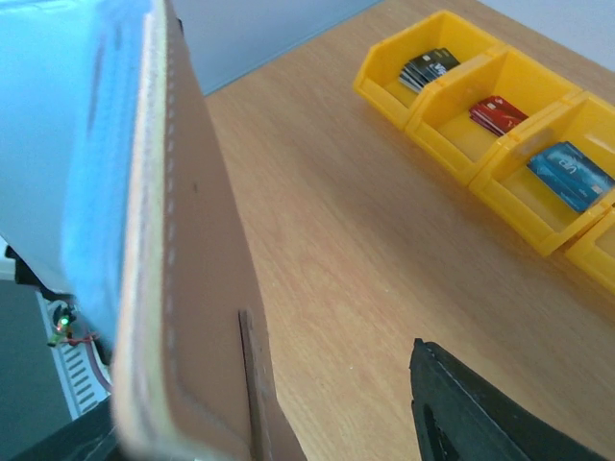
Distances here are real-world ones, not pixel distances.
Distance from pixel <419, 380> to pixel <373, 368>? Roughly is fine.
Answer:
I'd say 34 centimeters.
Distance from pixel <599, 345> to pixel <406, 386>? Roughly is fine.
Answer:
I'd say 21 centimeters.
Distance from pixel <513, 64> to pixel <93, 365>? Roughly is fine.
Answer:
I'd say 66 centimeters.
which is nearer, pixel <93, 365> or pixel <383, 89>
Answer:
Pixel <93, 365> is nearer the lens.
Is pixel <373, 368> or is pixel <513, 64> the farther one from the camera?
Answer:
Pixel <513, 64> lies farther out.
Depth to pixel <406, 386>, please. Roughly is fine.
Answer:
39 centimeters.
